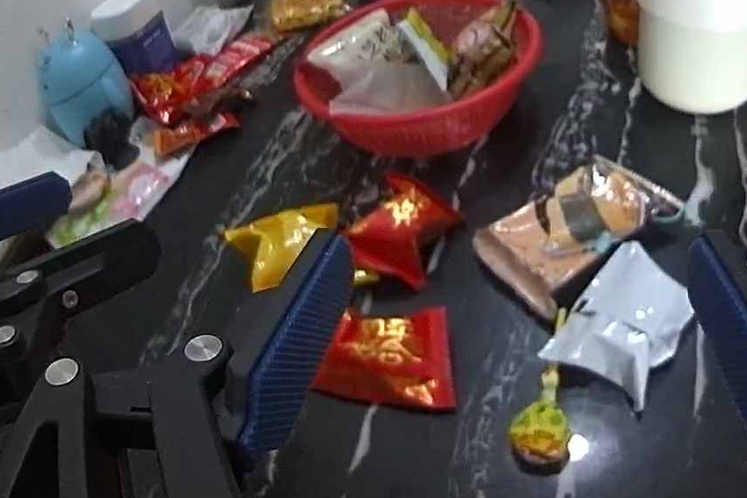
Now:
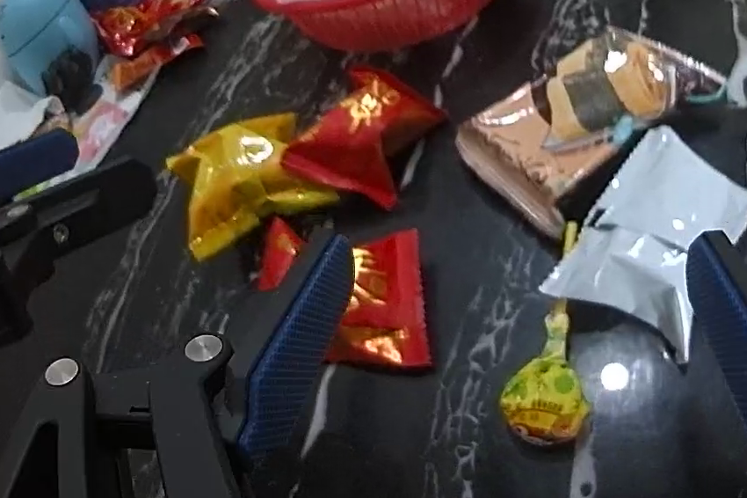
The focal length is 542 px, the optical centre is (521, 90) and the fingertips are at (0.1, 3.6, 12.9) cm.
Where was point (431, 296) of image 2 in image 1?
[454, 357]
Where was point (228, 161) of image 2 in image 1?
[286, 241]
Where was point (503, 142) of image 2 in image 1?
[513, 247]
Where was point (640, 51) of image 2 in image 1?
[619, 179]
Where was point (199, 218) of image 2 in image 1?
[261, 284]
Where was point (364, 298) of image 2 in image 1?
[406, 355]
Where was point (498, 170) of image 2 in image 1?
[508, 267]
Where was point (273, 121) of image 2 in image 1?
[321, 210]
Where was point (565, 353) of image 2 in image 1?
[556, 399]
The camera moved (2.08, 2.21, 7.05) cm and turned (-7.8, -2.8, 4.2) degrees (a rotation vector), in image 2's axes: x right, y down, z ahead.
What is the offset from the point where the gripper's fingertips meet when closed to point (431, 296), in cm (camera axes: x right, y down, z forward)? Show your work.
Same point in image 1: (454, 357)
Lens distortion: large, but it mostly cancels out here
Without the rotation = (454, 357) rotated by (7.8, 2.8, -4.2) degrees = (500, 273)
Parallax in x = 500 - 431 = 69 px
Pixels from centre = 500 - 521 = -21 px
Depth = (focal length * move right - pixels from centre * move ahead) / parallax = (542 * 2.08 - (-21) * 7.05) / 69 = (1127.36 - (-148.05)) / 69 = 1275.41 / 69 = 18.5 cm
Right of the camera ≈ -3.3 cm
Down from the camera ≈ 7.5 cm
Offset = (right, down, depth) - fingertips = (-3.3, 7.5, 18.5) - (0.1, 3.6, 12.9) = (-3.4, 3.9, 5.6) cm
Is that point where the fingertips would close? no
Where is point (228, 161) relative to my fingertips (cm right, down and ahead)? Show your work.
Same point in image 1: (286, 241)
Lens distortion: too large to triangulate
Depth by eye ≈ 21.3 cm
Right of the camera ≈ -12.9 cm
Down from the camera ≈ 3.1 cm
Offset = (right, down, depth) - fingertips = (-12.9, 3.1, 21.3) - (0.1, 3.6, 12.9) = (-13.0, -0.5, 8.4) cm
Is that point where the fingertips would close? no
